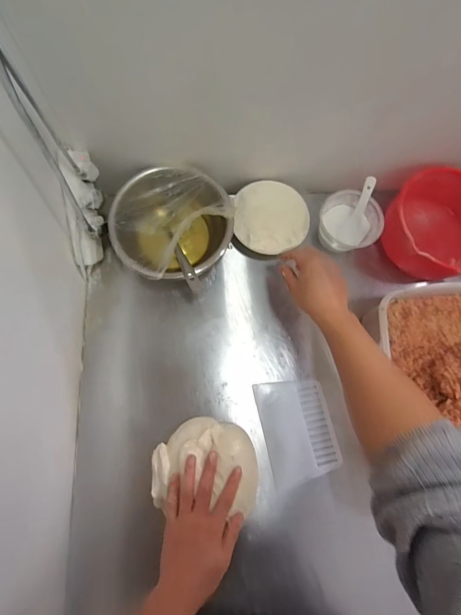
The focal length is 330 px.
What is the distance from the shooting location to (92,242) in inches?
22.94

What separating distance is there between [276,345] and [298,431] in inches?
6.19

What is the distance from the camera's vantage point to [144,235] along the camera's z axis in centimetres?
60.3

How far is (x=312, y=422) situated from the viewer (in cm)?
60.8

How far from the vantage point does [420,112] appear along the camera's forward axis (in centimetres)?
61.7

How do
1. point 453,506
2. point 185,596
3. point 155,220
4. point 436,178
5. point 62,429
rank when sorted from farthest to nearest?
point 436,178 → point 155,220 → point 62,429 → point 185,596 → point 453,506

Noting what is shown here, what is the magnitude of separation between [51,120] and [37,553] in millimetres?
600

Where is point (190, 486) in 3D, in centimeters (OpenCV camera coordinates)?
(-6.2, 26.7, 50.0)

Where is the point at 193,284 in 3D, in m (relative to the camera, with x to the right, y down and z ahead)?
(-0.063, -0.039, 0.538)

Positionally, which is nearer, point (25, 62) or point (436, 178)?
point (25, 62)

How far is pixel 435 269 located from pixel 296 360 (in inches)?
12.53

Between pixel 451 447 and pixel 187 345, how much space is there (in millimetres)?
423

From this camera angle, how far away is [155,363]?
0.654m

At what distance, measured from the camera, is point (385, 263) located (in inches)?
27.92

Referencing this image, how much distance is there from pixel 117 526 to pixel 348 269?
0.722 metres

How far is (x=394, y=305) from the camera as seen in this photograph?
57.3 centimetres

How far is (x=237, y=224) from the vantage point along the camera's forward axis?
2.044 ft

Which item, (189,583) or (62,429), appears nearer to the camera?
(189,583)

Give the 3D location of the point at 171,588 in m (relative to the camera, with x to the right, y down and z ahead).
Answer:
(-0.077, 0.355, 0.425)

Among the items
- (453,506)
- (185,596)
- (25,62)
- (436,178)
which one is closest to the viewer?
(453,506)

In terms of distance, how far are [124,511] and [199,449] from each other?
33.0cm

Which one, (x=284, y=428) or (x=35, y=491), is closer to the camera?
(x=35, y=491)

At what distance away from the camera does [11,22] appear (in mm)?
344
